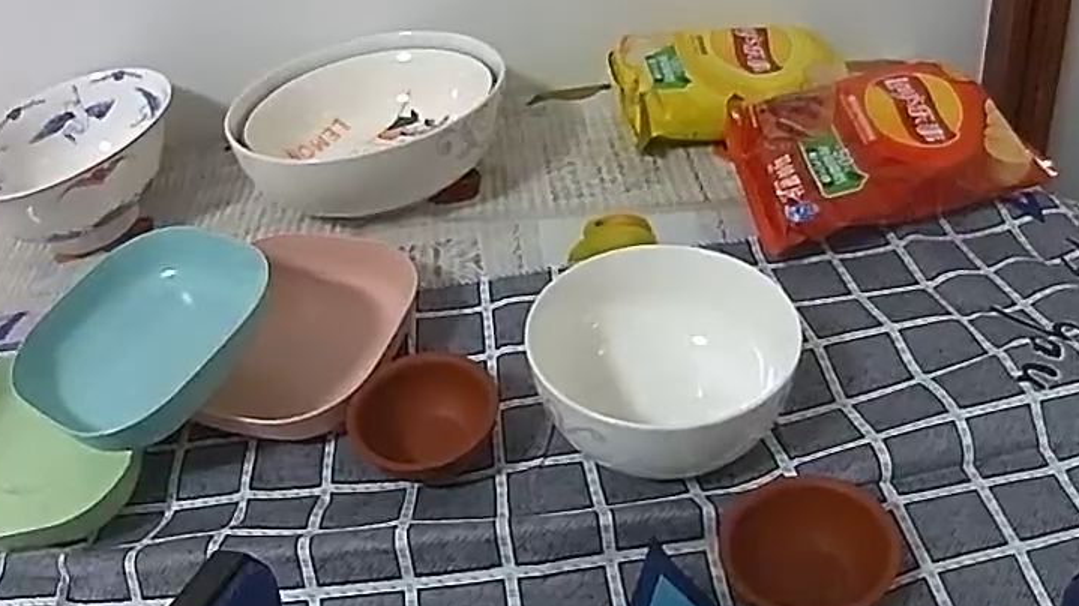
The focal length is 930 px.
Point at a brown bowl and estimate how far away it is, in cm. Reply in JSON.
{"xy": [805, 548], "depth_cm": 36.8}
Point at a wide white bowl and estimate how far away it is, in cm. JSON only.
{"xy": [47, 203], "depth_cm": 50.2}
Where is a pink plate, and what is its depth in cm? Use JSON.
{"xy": [338, 297], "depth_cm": 50.8}
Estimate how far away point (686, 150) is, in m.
0.646
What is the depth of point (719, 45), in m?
0.657
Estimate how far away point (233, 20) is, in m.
0.638
